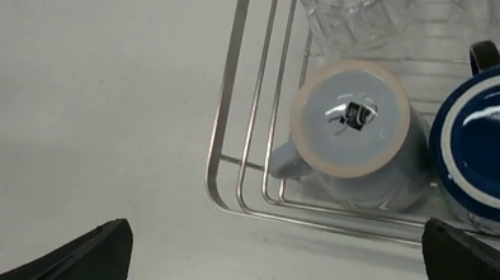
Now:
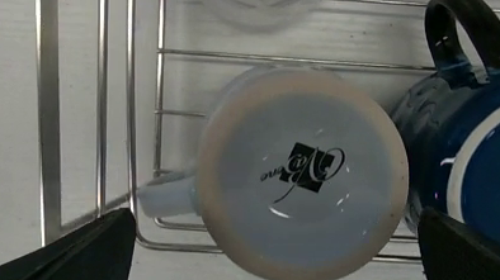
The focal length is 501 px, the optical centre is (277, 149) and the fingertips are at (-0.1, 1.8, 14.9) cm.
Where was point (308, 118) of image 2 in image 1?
[356, 86]
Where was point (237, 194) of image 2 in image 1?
[315, 127]
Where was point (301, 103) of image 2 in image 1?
[353, 78]
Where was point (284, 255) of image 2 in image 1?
[337, 163]
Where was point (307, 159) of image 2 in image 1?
[356, 111]
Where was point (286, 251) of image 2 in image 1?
[338, 161]
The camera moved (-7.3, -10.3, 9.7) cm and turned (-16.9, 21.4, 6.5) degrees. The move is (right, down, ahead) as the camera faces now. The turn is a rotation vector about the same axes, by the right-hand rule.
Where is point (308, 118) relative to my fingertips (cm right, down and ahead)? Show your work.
Match in image 1: (356, 86)
Lens distortion: small
Without the rotation = (356, 86) rotated by (16.9, -21.4, -6.5) degrees = (146, -77)
Parallax in y = -77 - 118 = -195 px
Pixels from centre = -77 - 149 = -226 px
Depth = (focal length × move down - pixels from centre × move ahead) / parallax = (501 × (-10.3) - (-226) × 9.7) / (-195) = (-5160.3 - (-2192.2)) / (-195) = -2968.1 / (-195) = 15.2 cm
Right of the camera = (x - centre x) × depth / focal length = (308 - 277) × 15.2 / 501 = 0.9 cm
Down from the camera = (y - centre y) × depth / focal length = (118 - 149) × 15.2 / 501 = -0.9 cm
Offset = (right, down, depth) - fingertips = (0.9, -0.9, 15.2) - (-0.1, 1.8, 14.9) = (1.0, -2.7, 0.3) cm
Between the fingers? no
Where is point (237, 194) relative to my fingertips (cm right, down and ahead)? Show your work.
Match in image 1: (315, 127)
Lens distortion: small
Without the rotation = (315, 127) rotated by (16.9, -21.4, -6.5) degrees = (106, -27)
Parallax in y = -27 - 194 = -221 px
Pixels from centre = -27 - 149 = -176 px
Depth = (focal length × move down - pixels from centre × move ahead) / parallax = (501 × (-10.3) - (-176) × 9.7) / (-221) = (-5160.3 - (-1707.2)) / (-221) = -3453.1 / (-221) = 15.6 cm
Right of the camera = (x - centre x) × depth / focal length = (237 - 277) × 15.6 / 501 = -1.2 cm
Down from the camera = (y - centre y) × depth / focal length = (194 - 149) × 15.6 / 501 = 1.4 cm
Offset = (right, down, depth) - fingertips = (-1.2, 1.4, 15.6) - (-0.1, 1.8, 14.9) = (-1.1, -0.4, 0.7) cm
Between the fingers? maybe
